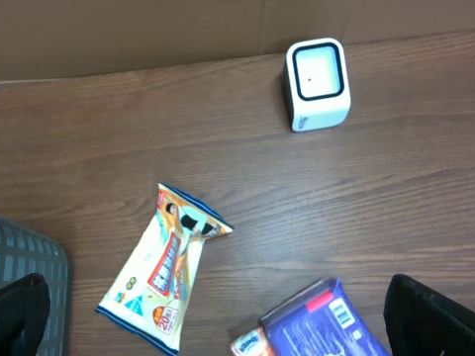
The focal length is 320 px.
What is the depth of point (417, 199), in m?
0.504
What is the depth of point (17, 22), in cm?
52.2
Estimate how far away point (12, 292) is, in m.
0.080
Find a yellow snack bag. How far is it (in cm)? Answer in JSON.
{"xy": [146, 297], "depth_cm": 46.4}
